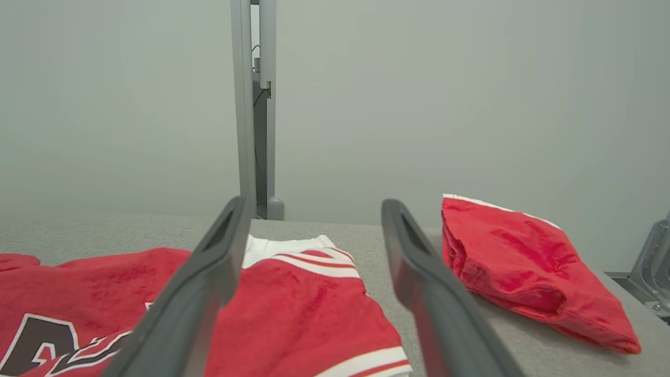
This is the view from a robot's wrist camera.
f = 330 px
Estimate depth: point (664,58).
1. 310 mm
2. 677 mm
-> 2
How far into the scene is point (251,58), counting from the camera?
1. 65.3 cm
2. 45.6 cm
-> 1
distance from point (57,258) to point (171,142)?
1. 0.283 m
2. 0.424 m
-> 2
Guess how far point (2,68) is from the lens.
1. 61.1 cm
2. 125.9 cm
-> 1
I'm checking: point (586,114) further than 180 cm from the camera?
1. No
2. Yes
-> 1
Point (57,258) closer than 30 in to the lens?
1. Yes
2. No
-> 1
